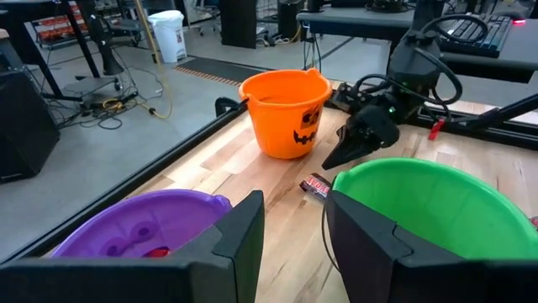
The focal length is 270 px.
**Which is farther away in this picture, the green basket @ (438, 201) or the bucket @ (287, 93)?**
The bucket

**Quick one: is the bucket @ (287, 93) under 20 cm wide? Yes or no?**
Yes

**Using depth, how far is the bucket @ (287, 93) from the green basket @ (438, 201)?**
35.4 cm

